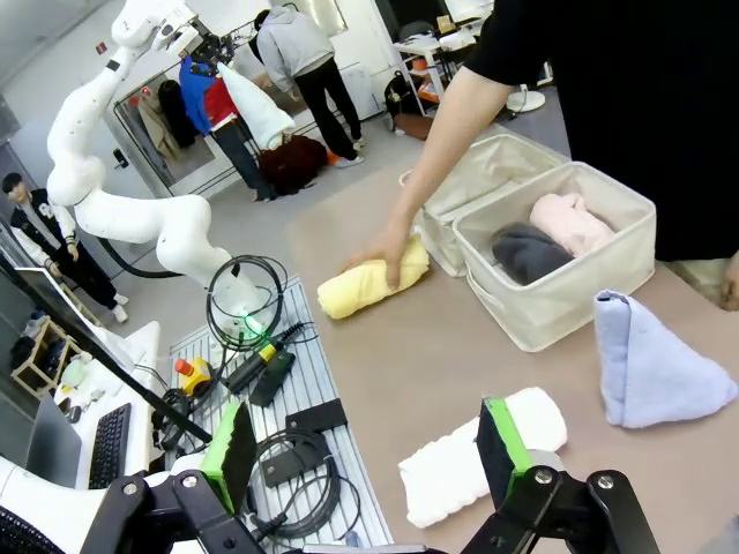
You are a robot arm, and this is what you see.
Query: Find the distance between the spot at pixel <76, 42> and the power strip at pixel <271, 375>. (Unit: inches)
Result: 167.1
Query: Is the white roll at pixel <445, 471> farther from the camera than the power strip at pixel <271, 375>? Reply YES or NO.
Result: NO
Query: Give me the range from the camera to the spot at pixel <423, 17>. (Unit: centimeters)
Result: 384.8
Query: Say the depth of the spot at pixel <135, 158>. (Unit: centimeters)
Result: 380.4
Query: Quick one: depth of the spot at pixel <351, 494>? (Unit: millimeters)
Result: 701
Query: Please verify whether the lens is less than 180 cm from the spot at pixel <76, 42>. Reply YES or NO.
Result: NO
